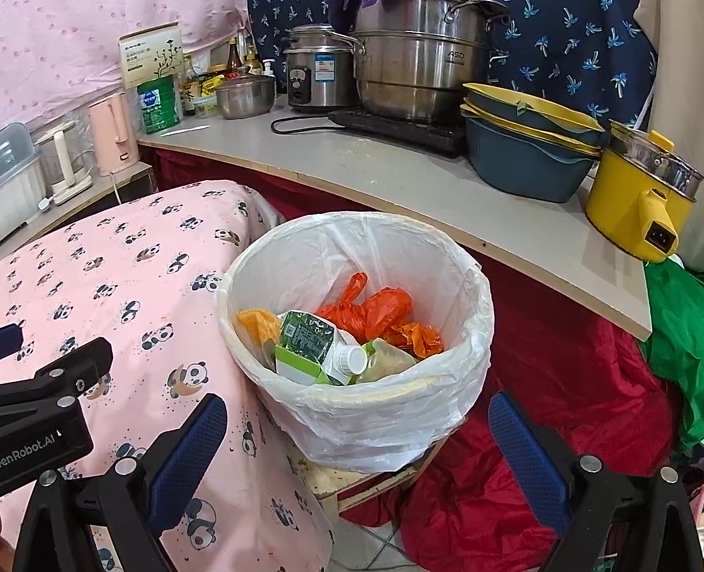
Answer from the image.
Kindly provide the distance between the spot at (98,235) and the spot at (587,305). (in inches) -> about 26.9 inches
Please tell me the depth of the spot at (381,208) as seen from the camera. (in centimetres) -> about 38.7 centimetres
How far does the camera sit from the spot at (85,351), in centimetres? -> about 10.9 centimetres
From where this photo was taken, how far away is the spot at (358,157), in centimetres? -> about 50.1 centimetres
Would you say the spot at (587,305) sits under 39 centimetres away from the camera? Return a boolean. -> true
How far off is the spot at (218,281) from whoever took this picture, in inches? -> about 12.0 inches
